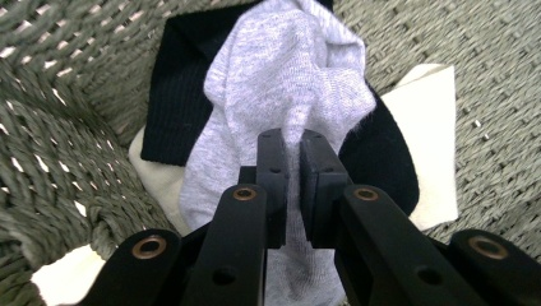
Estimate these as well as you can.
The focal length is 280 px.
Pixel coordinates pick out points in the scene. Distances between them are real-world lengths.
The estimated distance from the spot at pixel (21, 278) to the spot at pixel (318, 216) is 3.2 in.
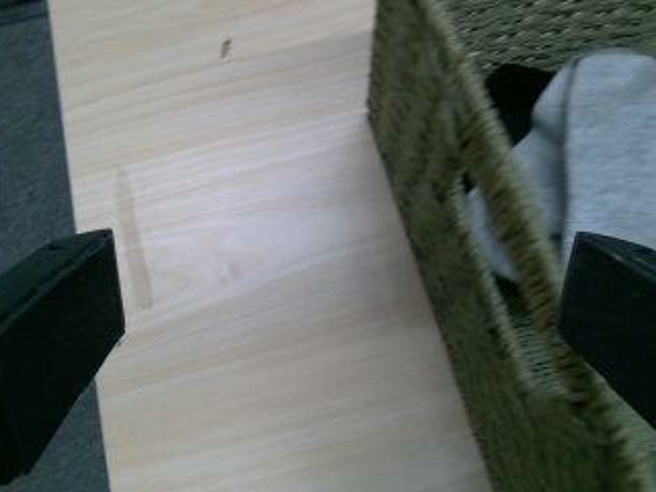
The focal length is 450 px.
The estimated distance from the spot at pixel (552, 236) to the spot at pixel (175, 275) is 7.4 in.
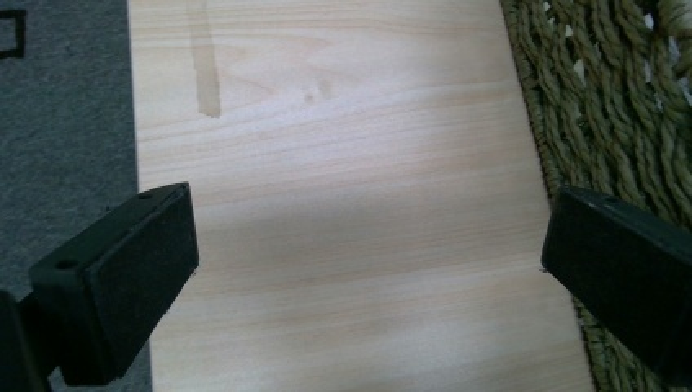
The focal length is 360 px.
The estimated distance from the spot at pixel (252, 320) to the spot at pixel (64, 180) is 32.3 in.
